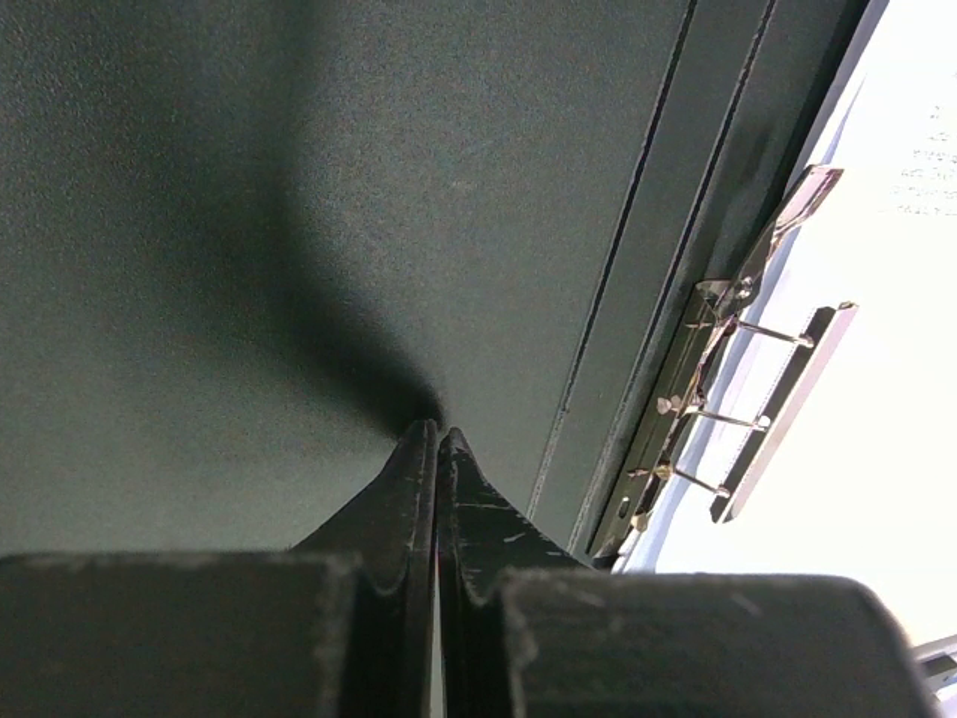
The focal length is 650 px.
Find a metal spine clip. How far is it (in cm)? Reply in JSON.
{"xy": [719, 299], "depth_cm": 15.7}
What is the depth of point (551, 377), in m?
0.156
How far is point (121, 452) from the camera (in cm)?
12.3
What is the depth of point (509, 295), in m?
0.137
